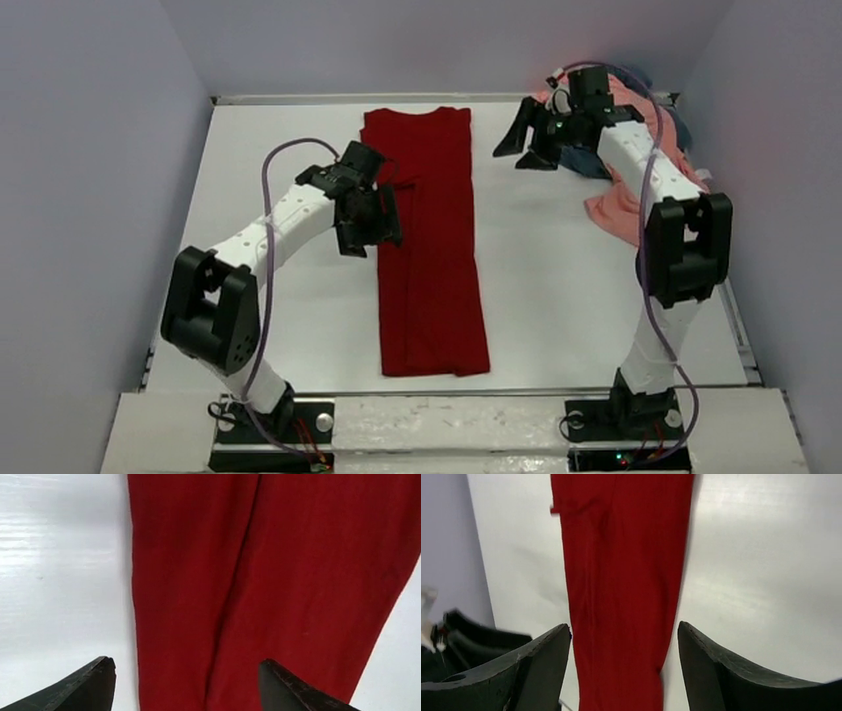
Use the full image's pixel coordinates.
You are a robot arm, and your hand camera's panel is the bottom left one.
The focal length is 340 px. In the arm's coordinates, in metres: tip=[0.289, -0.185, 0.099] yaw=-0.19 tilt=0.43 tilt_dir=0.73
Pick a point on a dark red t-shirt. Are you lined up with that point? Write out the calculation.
Dark red t-shirt: at (269, 541)
Going straight down, the gripper lands at: (158, 587)
Gap right in the image ~ 0.070 m
Gap up in the image ~ 0.025 m
Image right, in the arm's axes = (cos(yaw), sin(yaw)) = (cos(-0.19), sin(-0.19)) = (0.982, -0.189)
Image up, in the arm's axes = (-sin(yaw), cos(yaw)) = (0.189, 0.982)
Move = gap right * image right + gap up * image up = 0.070 * (0.982, -0.189) + 0.025 * (0.189, 0.982) = (0.073, 0.011) m
New position = tip + move = (0.289, -0.185) + (0.073, 0.011) = (0.362, -0.174) m
Length of the move = sqrt(0.073**2 + 0.011**2) = 0.074 m
Lined up (within 0.02 m)? 0.074 >= 0.02, so no
